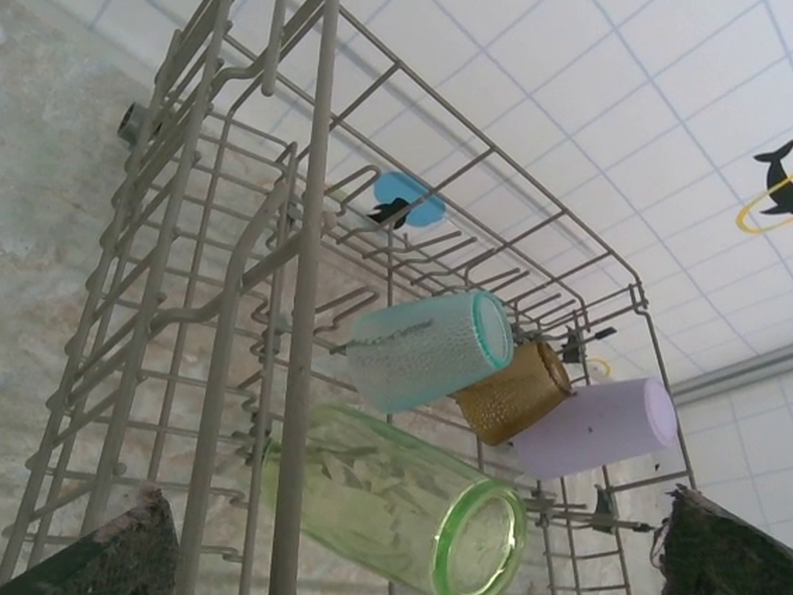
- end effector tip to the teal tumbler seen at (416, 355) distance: 27.1 cm
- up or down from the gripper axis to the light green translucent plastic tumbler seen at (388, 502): down
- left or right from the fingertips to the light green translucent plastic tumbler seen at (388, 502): left
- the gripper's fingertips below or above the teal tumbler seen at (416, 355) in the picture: below
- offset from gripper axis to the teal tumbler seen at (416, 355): 0.1 cm left; 10.7 cm down
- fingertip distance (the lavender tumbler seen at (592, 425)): 41.1 cm
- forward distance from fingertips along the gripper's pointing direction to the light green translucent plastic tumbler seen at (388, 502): 12.9 cm
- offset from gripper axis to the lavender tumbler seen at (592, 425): 15.1 cm right; 21.4 cm down
